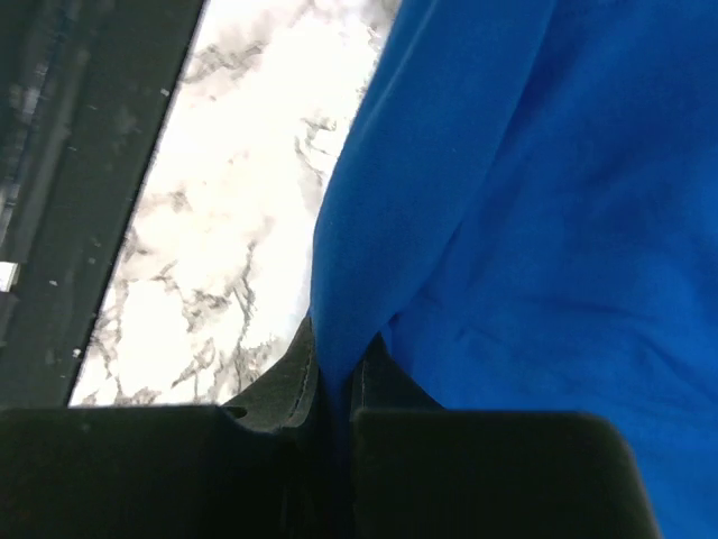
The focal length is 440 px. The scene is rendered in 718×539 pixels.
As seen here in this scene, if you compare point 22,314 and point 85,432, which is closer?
point 85,432

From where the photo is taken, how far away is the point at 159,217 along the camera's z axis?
21.2cm

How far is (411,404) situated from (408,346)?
0.121 metres

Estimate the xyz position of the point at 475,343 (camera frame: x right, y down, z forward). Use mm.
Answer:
(53, 33, 207)

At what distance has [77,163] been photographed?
0.214 meters

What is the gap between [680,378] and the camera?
0.606ft

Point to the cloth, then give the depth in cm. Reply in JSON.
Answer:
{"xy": [539, 224], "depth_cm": 20.8}

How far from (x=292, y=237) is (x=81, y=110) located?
12.1 centimetres

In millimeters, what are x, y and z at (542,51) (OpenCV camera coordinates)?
(81, -99, 196)

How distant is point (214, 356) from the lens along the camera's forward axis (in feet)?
0.705

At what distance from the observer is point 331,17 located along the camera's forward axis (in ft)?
0.639

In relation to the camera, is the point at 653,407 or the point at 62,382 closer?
the point at 653,407

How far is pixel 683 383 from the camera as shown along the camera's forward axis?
7.27 inches

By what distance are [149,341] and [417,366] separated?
5.21 inches

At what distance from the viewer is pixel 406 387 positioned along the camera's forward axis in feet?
0.291

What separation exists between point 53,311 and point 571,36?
0.276 meters

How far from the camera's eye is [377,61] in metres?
0.193

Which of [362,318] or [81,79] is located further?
[81,79]
